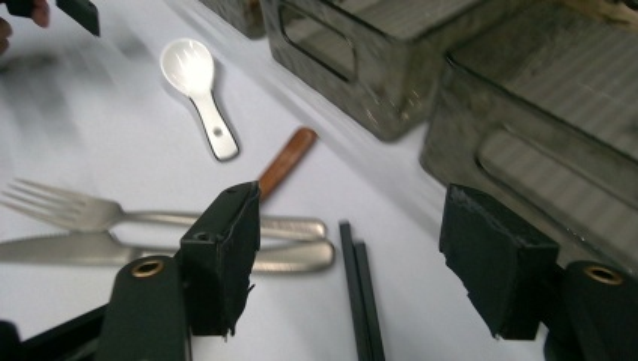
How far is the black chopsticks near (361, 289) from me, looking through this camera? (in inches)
Approx. 6.5 inches
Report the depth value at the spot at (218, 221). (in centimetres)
Approx. 7.5 centimetres
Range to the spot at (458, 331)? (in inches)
Approx. 6.0 inches
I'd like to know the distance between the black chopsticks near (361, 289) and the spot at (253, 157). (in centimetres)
Approx. 11.5 centimetres
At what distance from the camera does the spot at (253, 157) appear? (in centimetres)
Approx. 22.5 centimetres
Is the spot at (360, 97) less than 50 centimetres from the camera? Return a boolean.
True
